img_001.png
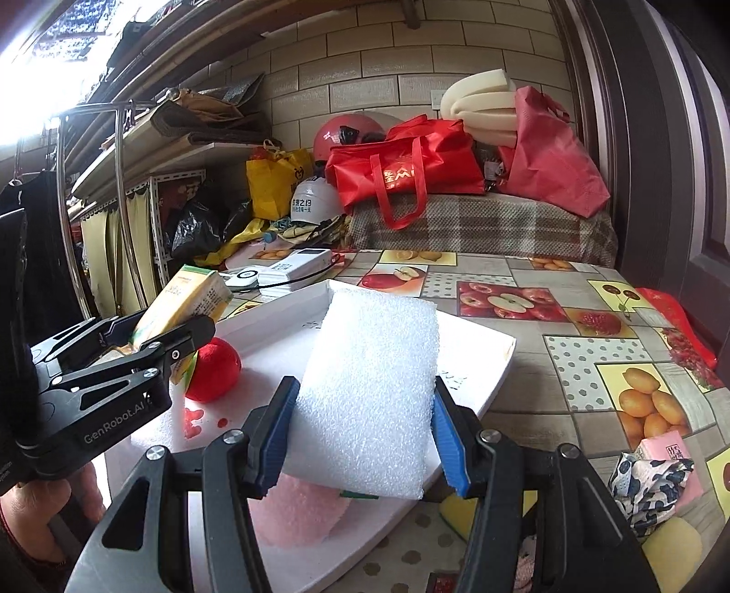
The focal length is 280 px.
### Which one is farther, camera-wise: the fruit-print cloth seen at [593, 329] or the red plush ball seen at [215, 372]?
The fruit-print cloth

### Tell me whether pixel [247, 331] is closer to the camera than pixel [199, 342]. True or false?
False

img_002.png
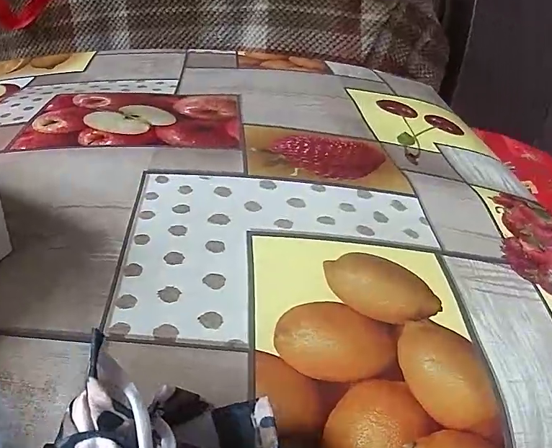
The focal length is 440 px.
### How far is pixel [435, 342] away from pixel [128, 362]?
0.121 m

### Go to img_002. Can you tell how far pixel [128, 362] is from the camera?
0.141 m

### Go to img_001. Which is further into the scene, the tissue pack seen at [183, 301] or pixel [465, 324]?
Pixel [465, 324]

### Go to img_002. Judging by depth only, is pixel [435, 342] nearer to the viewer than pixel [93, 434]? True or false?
False

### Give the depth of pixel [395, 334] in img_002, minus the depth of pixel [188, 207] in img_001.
-0.715 m

